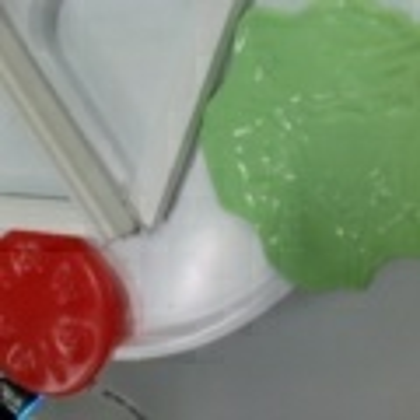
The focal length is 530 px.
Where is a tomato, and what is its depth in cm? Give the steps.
Location: (64, 306)
Endpoints: (64, 236), (64, 393)
Size in pixels = 393 - 236 = 157 px
Physical size ≈ 5.9 cm
Distance from the camera = focal length · physical size / size in pixels = 530 · 5.9 / 157 = 19.9 cm
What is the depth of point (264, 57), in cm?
13.1
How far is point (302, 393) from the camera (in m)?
0.275
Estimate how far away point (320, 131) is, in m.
0.127
